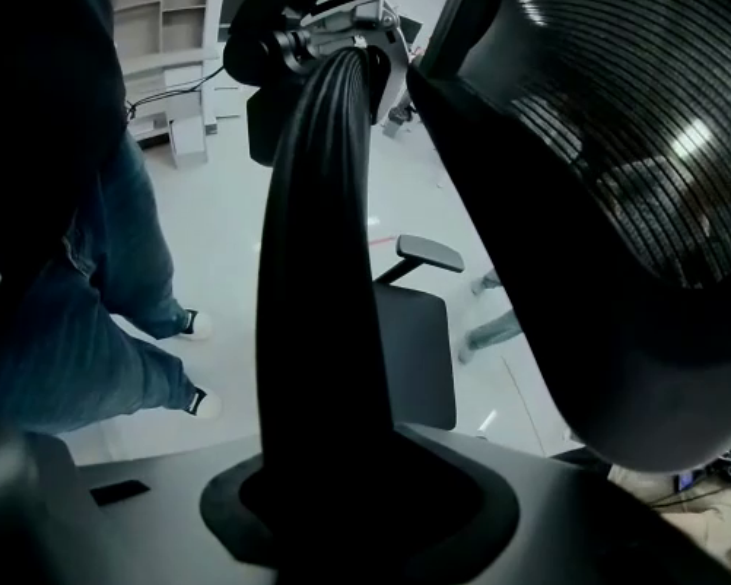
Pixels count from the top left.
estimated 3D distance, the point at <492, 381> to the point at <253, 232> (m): 1.92
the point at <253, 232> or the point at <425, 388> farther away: point at <253, 232>
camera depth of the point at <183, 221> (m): 1.10
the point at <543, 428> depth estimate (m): 1.47
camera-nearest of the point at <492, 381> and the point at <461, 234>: point at <492, 381>
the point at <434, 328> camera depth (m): 0.80
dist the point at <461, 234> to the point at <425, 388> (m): 1.76
